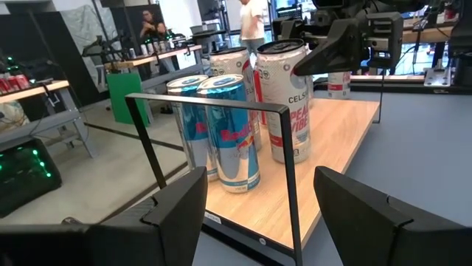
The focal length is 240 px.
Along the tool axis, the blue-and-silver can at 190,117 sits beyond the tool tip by 18.5 centimetres.
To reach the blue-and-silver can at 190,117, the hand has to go left.
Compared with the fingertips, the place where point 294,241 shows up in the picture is lower.
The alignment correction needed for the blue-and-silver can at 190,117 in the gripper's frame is 6.9 centimetres left and 2.5 centimetres down.
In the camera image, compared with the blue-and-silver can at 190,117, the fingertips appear lower.
